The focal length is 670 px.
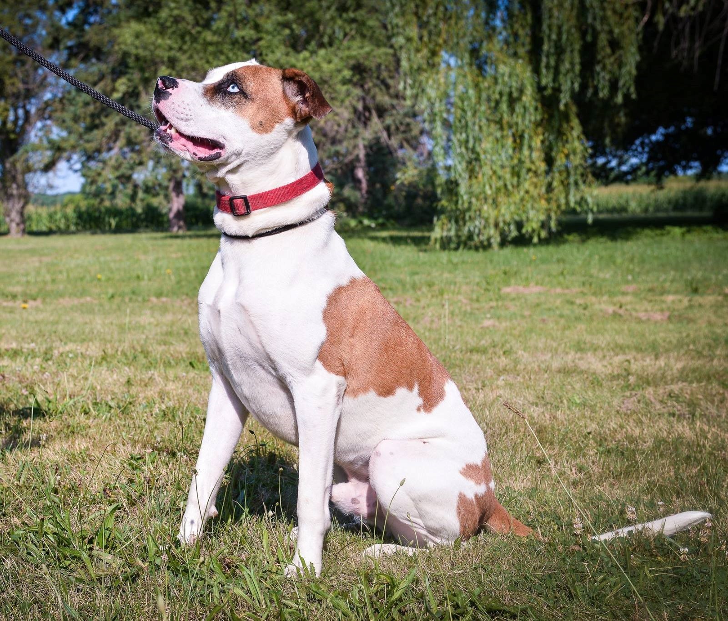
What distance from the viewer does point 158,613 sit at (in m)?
2.09

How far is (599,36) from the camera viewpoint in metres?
14.3

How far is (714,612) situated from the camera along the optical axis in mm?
2051

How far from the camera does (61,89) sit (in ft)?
95.4

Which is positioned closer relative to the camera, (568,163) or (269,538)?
(269,538)

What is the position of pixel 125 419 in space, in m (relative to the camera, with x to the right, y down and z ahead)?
(-1.43, 0.65, 3.98)

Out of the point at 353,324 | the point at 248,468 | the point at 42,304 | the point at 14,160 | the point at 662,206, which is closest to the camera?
the point at 353,324

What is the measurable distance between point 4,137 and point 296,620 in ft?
106

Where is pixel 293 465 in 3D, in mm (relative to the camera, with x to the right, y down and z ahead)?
(-379, 839, 3609)

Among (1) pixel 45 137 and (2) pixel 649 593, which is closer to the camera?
(2) pixel 649 593

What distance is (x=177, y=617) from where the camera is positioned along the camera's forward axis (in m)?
2.06

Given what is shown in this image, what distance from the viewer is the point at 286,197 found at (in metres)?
2.57

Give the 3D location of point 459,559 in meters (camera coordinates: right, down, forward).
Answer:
(0.35, 0.93, 2.47)

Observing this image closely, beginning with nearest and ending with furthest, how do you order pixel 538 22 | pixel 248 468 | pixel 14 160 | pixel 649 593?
pixel 649 593 → pixel 248 468 → pixel 538 22 → pixel 14 160

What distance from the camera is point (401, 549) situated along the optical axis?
266 centimetres

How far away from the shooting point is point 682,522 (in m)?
2.57

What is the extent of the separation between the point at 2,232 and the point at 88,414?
3349 centimetres

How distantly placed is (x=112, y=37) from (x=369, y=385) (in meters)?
29.3

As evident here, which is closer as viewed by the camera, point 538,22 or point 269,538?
point 269,538

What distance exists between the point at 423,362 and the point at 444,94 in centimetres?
1242

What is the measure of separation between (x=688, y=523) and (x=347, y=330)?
4.97 feet

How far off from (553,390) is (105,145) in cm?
2469

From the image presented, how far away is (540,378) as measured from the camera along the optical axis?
18.0ft
